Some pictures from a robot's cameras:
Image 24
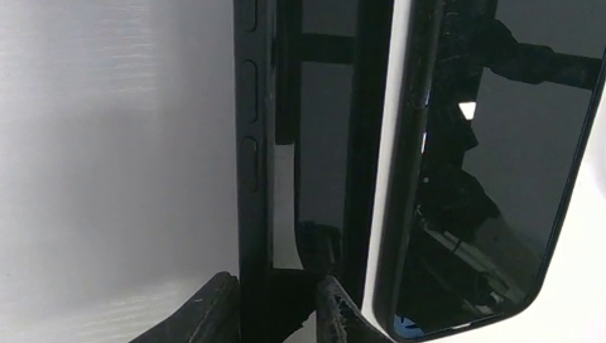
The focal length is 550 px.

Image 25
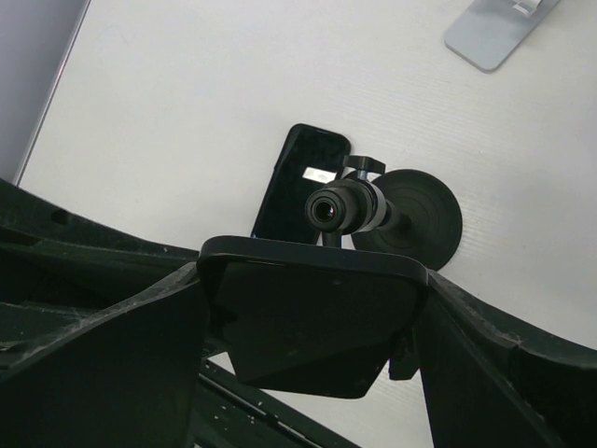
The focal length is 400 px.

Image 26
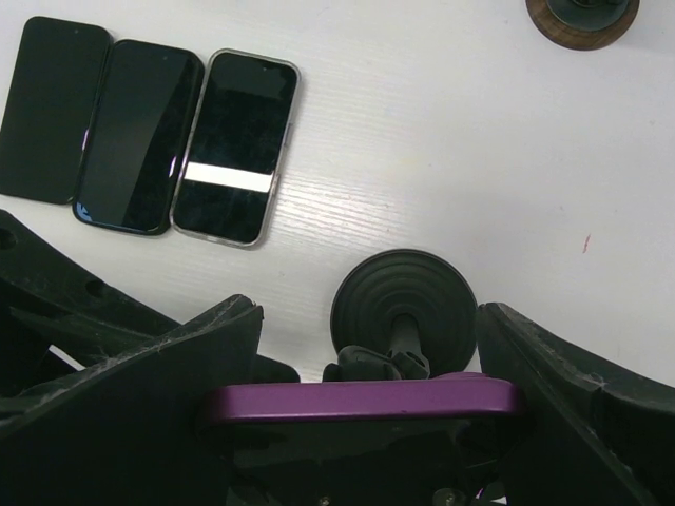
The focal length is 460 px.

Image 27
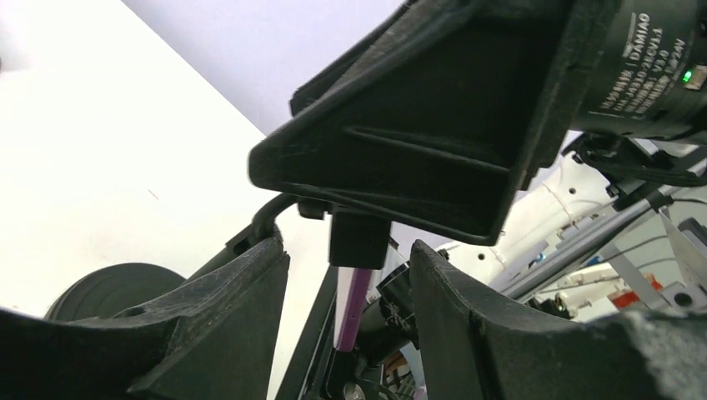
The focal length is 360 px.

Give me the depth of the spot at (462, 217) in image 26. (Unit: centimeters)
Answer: approximately 35.7 centimetres
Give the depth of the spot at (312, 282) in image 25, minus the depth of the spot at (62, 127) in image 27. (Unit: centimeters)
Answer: -22.2 centimetres
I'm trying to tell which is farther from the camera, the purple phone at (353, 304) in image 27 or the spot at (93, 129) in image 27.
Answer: the spot at (93, 129) in image 27
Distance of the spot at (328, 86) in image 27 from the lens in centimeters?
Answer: approximately 17.6 centimetres
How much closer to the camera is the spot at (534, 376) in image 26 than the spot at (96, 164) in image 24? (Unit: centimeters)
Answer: 5.1 centimetres
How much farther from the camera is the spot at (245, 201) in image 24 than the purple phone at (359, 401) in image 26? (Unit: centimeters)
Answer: 2.3 centimetres
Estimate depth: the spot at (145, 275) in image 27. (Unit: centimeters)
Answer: approximately 28.9 centimetres
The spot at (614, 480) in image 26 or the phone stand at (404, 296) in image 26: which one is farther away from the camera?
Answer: the phone stand at (404, 296) in image 26
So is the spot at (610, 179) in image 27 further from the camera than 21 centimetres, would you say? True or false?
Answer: true
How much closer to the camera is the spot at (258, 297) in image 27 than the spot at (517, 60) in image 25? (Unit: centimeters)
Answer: 28.5 centimetres
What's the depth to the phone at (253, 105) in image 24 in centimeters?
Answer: approximately 10.3 centimetres
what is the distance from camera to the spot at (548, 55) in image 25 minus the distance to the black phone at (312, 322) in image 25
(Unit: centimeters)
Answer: approximately 24.6 centimetres
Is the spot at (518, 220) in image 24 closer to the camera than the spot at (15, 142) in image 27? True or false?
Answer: true
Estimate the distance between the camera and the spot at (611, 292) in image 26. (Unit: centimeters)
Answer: approximately 34.5 centimetres
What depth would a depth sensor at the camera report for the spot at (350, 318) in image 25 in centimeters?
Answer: approximately 13.1 centimetres
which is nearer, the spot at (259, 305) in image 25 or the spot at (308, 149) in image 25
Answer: the spot at (259, 305) in image 25
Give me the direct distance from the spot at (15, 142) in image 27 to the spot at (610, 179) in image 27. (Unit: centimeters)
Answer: approximately 55.4 centimetres
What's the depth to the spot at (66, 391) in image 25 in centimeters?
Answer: approximately 6.2 centimetres
